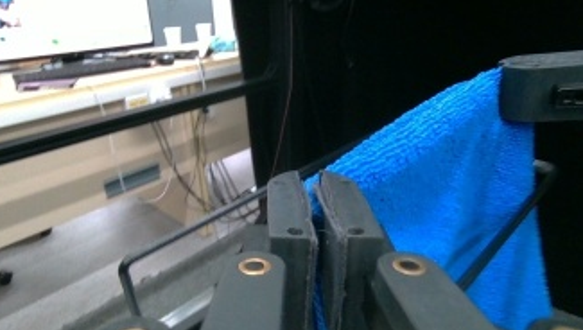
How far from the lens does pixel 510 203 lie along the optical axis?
0.635 ft

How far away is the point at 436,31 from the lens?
1110 millimetres

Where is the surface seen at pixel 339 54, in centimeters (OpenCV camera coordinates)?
(16.2, -37.4, 135.4)

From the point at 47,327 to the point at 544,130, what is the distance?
61.67 inches

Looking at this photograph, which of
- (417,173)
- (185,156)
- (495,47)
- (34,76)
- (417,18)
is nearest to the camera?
(417,173)

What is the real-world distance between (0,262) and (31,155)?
42.00 inches

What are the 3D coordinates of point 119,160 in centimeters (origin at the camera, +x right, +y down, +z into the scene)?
(-59.0, -1.5, 130.1)

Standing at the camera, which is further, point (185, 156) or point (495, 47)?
point (185, 156)

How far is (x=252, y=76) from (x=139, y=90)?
1.243 feet

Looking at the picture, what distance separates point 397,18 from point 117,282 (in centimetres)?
132.3

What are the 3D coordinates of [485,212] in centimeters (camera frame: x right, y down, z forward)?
(9.3, 2.3, 19.2)

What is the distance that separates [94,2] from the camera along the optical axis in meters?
1.411

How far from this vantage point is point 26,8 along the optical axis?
4.185 ft

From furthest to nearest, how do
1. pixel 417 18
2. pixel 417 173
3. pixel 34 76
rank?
pixel 34 76 > pixel 417 18 > pixel 417 173

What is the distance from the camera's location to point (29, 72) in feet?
4.196

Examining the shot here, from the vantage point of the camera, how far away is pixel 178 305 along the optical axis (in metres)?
1.305

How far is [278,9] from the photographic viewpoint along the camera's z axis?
1228 mm

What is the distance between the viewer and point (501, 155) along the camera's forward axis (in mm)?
189

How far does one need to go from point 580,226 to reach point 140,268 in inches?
55.97

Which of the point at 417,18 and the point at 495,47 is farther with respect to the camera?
the point at 417,18

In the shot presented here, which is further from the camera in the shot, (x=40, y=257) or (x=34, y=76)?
(x=40, y=257)

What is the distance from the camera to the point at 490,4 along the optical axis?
3.269 ft

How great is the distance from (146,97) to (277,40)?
0.479 meters
